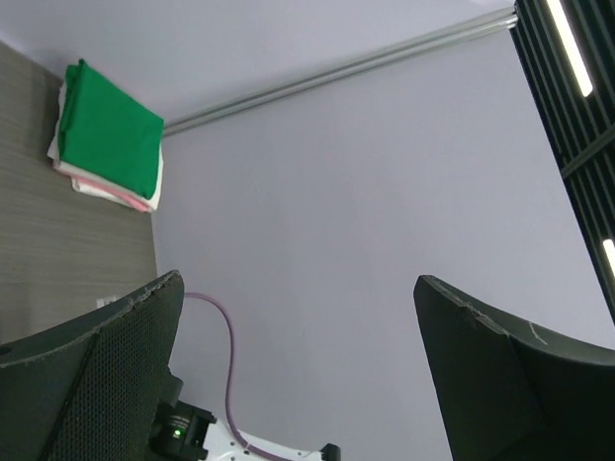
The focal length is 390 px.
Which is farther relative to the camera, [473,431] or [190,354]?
[190,354]

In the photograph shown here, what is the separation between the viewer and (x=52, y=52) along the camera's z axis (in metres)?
0.721

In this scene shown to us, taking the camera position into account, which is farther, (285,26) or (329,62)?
(329,62)

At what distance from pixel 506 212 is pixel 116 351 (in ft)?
2.706

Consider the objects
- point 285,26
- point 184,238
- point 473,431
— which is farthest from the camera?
point 184,238

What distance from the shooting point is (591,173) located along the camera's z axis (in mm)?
2275

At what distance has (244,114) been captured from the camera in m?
1.011

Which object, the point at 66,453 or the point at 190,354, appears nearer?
the point at 66,453

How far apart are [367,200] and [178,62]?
501 millimetres

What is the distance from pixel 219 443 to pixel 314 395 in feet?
1.229

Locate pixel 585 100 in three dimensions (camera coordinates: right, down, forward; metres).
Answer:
(1.639, -0.766, 2.253)

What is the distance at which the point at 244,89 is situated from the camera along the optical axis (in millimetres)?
959

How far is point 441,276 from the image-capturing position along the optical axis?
2.621 ft

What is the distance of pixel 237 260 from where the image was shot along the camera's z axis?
941mm

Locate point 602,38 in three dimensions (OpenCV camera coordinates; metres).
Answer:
(1.653, -1.077, 2.150)

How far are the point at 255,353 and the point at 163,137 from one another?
622 mm

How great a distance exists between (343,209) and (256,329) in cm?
34.3

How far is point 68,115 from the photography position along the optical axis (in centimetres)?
69.6

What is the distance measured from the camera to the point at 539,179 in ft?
2.543

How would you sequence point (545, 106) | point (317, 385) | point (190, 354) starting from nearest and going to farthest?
1. point (317, 385)
2. point (190, 354)
3. point (545, 106)

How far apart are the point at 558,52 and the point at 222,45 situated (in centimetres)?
258.4

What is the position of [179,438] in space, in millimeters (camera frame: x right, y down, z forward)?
(-152, 247, 455)

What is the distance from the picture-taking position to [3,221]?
0.592m
